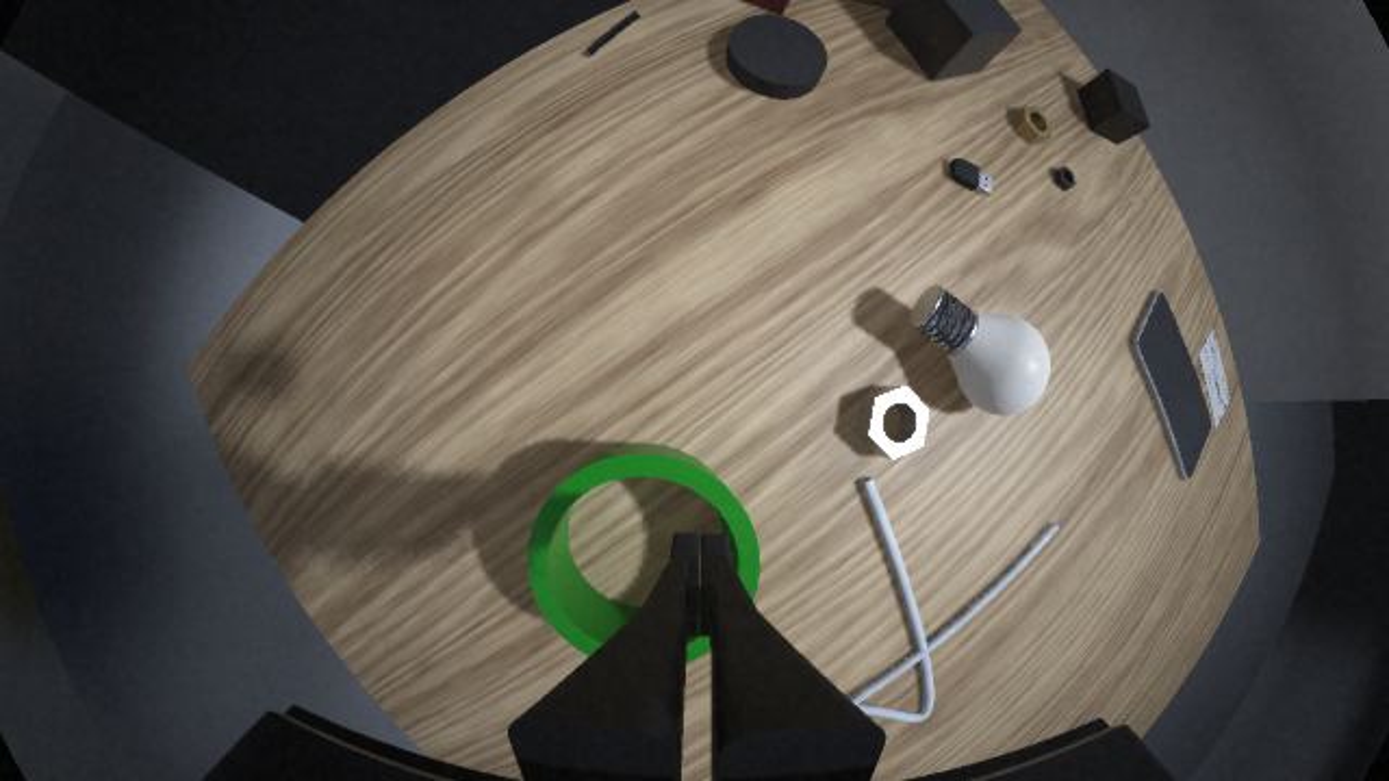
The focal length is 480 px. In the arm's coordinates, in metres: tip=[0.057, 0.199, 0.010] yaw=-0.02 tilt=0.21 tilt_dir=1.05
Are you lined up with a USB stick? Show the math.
USB stick: at (971, 176)
Where the gripper would land: (680, 492)
Error right in the image ~ 0.172 m
Error up in the image ~ 0.180 m
Image right, in the arm's axes = (cos(yaw), sin(yaw)) = (cos(-0.02), sin(-0.02)) = (1.000, -0.020)
Image up, in the arm's axes = (-sin(yaw), cos(yaw)) = (0.020, 1.000)
Move = error right * image right + error up * image up = 0.172 * (1.000, -0.020) + 0.180 * (0.020, 1.000) = (0.176, 0.177) m
New position = tip + move = (0.057, 0.199) + (0.176, 0.177) = (0.233, 0.376) m
Length of the move = sqrt(0.176**2 + 0.177**2) = 0.250 m
Lined up (within 0.02 m)? 0.250 >= 0.02, so no
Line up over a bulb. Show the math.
Bulb: at (986, 352)
Where the gripper would land: (680, 492)
Error right in the image ~ 0.143 m
Error up in the image ~ 0.068 m
Image right, in the arm's axes = (cos(yaw), sin(yaw)) = (cos(-0.02), sin(-0.02)) = (1.000, -0.020)
Image up, in the arm's axes = (-sin(yaw), cos(yaw)) = (0.020, 1.000)
Move = error right * image right + error up * image up = 0.143 * (1.000, -0.020) + 0.068 * (0.020, 1.000) = (0.144, 0.065) m
New position = tip + move = (0.057, 0.199) + (0.144, 0.065) = (0.201, 0.264) m
Length of the move = sqrt(0.144**2 + 0.065**2) = 0.158 m
Lined up before the move (within 0.02 m)? 0.158 >= 0.02, so no
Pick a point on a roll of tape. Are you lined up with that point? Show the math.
Roll of tape: at (569, 584)
Where the gripper would land: (680, 492)
Error right in the image ~ -0.051 m
Error up in the image ~ -0.039 m
Image right, in the arm's axes = (cos(yaw), sin(yaw)) = (cos(-0.02), sin(-0.02)) = (1.000, -0.020)
Image up, in the arm's axes = (-sin(yaw), cos(yaw)) = (0.020, 1.000)
Move = error right * image right + error up * image up = -0.051 * (1.000, -0.020) + (-0.039) * (0.020, 1.000) = (-0.052, -0.038) m
New position = tip + move = (0.057, 0.199) + (-0.052, -0.038) = (0.005, 0.161) m
Length of the move = sqrt((-0.052)**2 + (-0.038)**2) = 0.064 m
Lined up (within 0.02 m)? 0.064 >= 0.02, so no
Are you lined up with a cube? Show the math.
Cube: at (951, 33)
Where the gripper would land: (680, 492)
Error right in the image ~ 0.158 m
Error up in the image ~ 0.266 m
Image right, in the arm's axes = (cos(yaw), sin(yaw)) = (cos(-0.02), sin(-0.02)) = (1.000, -0.020)
Image up, in the arm's axes = (-sin(yaw), cos(yaw)) = (0.020, 1.000)
Move = error right * image right + error up * image up = 0.158 * (1.000, -0.020) + 0.266 * (0.020, 1.000) = (0.163, 0.263) m
New position = tip + move = (0.057, 0.199) + (0.163, 0.263) = (0.220, 0.462) m
Length of the move = sqrt(0.163**2 + 0.263**2) = 0.309 m
Lined up (within 0.02 m)? 0.309 >= 0.02, so no
